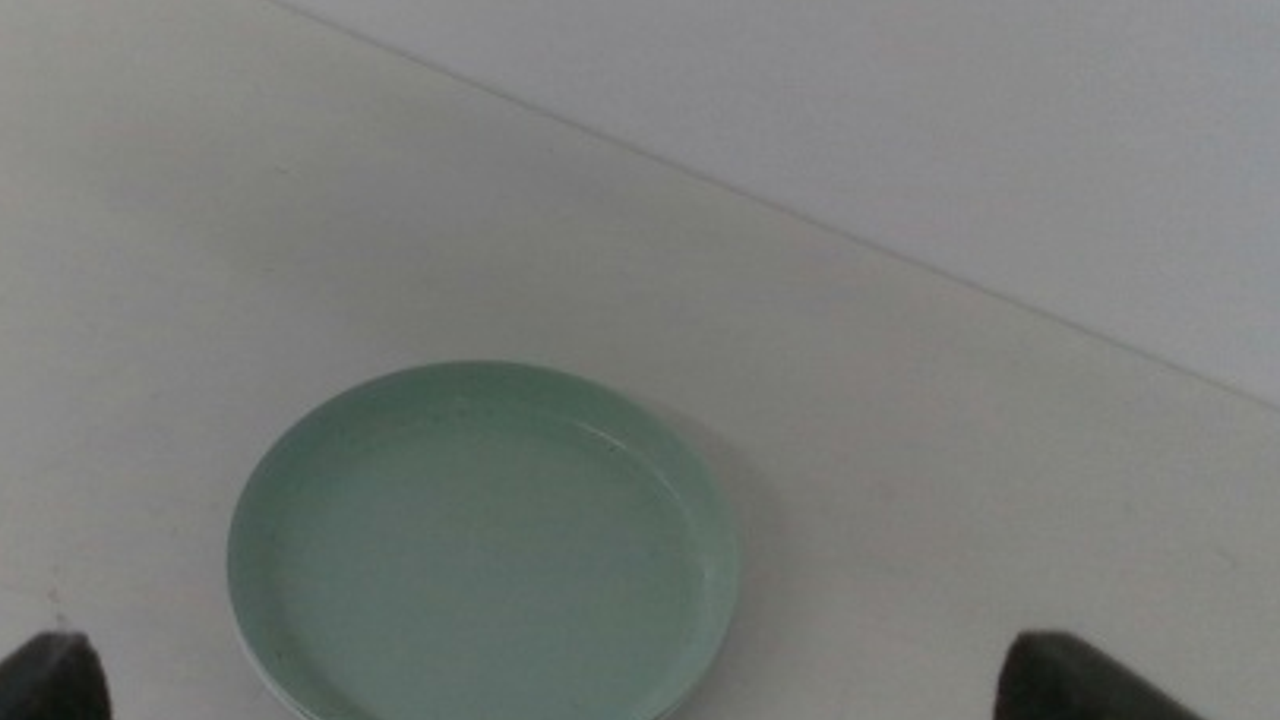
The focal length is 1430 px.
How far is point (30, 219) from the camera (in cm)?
66.8
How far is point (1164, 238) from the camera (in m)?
0.593
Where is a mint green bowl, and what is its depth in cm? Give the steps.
Position in the image: (488, 538)
Edges: (229, 571), (737, 571)
Apparent size = 737 - 229 = 508 px
Real size ~ 18.9 cm
Distance from the camera = focal length * real size / apparent size = 1430 * 18.9 / 508 = 53.2 cm
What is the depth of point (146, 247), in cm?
65.8
